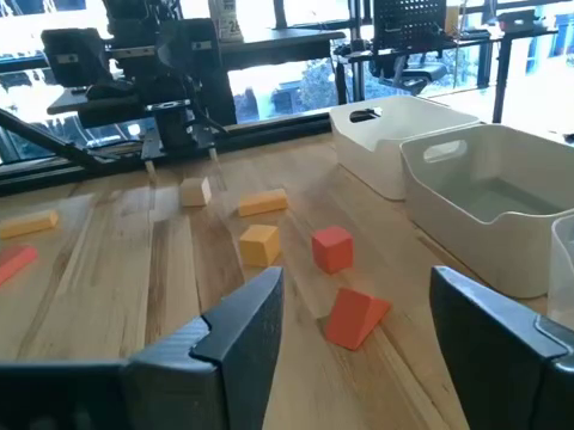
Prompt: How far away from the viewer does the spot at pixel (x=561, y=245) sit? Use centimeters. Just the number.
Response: 22

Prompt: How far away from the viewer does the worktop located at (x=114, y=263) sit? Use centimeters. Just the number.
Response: 43

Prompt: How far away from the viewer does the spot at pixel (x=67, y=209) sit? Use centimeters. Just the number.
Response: 58

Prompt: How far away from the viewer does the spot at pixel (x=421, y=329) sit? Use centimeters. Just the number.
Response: 28

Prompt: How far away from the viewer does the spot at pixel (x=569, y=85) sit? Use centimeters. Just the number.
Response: 394

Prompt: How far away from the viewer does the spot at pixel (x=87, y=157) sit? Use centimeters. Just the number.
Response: 67

